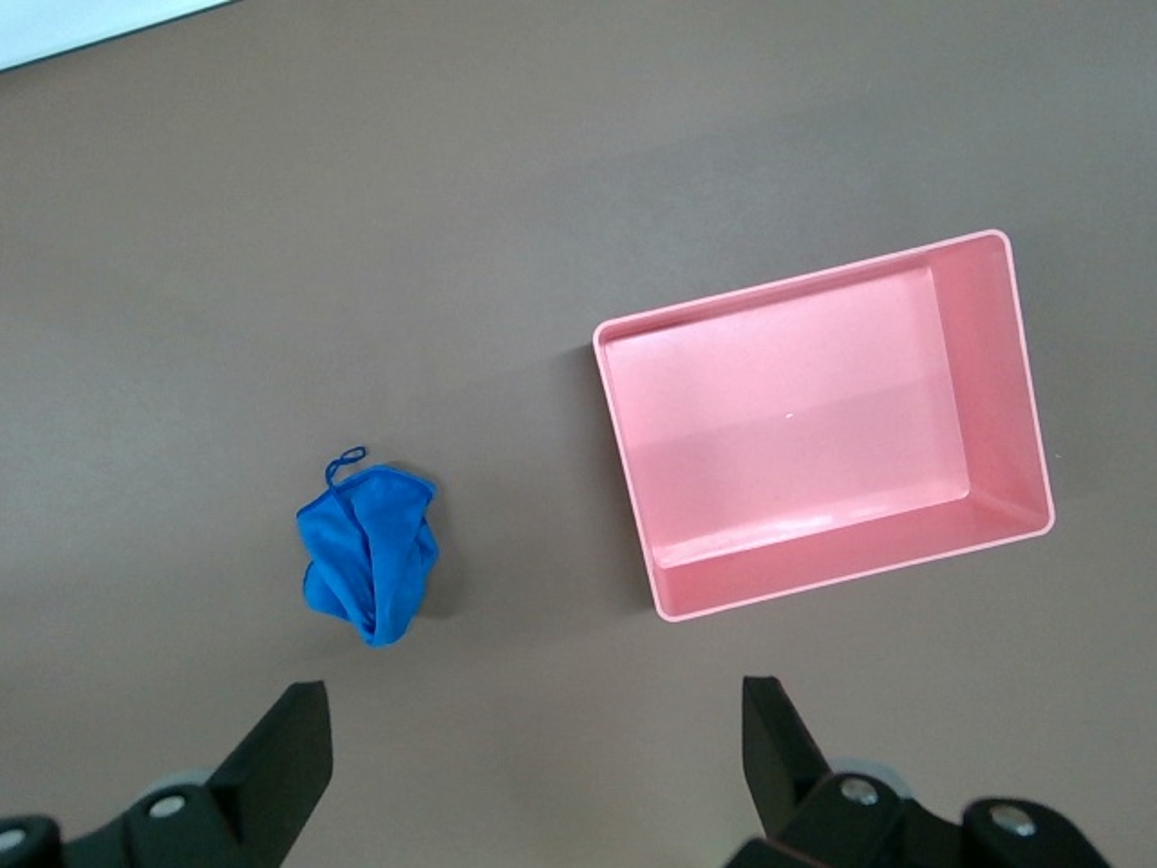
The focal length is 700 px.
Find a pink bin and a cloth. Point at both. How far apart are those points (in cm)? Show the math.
Pink bin: pixel (825, 425), depth ≈ 62.3 cm
Cloth: pixel (367, 537), depth ≈ 59.1 cm
Gap in the image plane ≈ 40.9 cm
Depth gap = 62.3 - 59.1 = 3.2 cm
Distance = √(gap in the image plane² + depth gap²) = √(40.9² + 3.2²) = 41.0 cm
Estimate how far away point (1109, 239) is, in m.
0.608
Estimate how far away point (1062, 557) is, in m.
0.642
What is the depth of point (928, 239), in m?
0.609
